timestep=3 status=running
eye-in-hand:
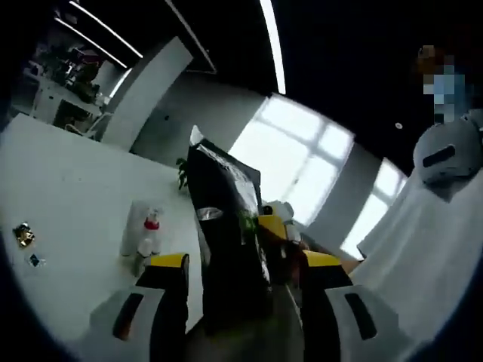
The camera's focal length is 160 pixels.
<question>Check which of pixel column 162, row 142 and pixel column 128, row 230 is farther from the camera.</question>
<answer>Pixel column 162, row 142.</answer>
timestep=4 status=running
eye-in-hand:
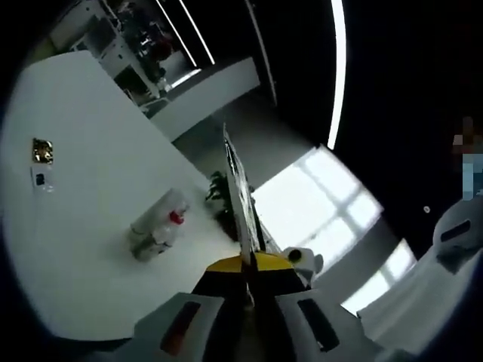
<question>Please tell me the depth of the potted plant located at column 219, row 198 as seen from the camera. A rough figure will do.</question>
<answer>4ft.</answer>
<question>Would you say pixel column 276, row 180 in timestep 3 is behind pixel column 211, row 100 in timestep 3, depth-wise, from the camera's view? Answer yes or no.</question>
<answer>No.</answer>
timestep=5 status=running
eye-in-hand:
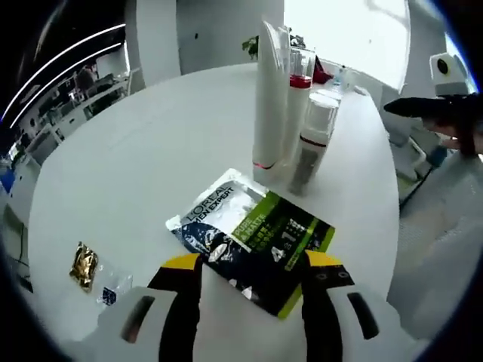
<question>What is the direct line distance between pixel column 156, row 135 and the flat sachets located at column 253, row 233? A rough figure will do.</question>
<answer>1ft.</answer>
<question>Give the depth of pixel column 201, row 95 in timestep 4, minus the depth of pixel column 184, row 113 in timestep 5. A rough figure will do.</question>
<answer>7ft.</answer>
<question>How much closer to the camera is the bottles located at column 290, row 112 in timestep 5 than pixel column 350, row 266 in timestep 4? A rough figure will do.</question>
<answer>5ft.</answer>
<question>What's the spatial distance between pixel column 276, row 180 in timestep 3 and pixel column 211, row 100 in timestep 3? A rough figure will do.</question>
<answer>7ft.</answer>
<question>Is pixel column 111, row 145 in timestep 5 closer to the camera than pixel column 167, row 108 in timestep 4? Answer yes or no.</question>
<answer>Yes.</answer>
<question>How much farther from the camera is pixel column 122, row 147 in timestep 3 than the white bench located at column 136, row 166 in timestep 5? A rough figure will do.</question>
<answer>7ft.</answer>
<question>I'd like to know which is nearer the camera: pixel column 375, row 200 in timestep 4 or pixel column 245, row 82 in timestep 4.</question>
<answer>Pixel column 375, row 200 in timestep 4.</answer>
